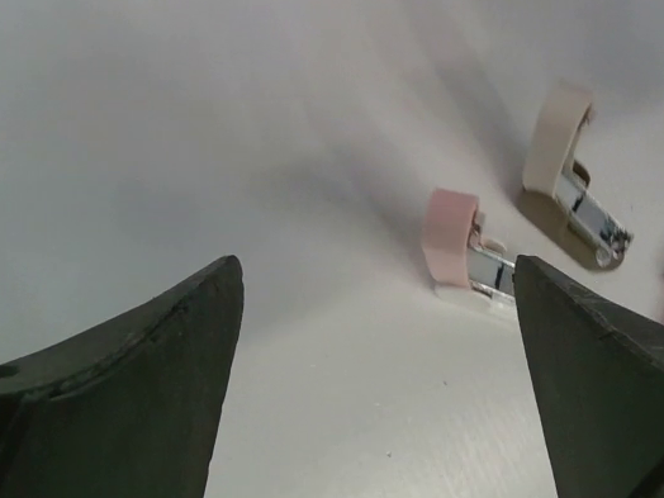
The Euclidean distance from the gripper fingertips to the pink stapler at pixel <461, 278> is 3.0 inches.
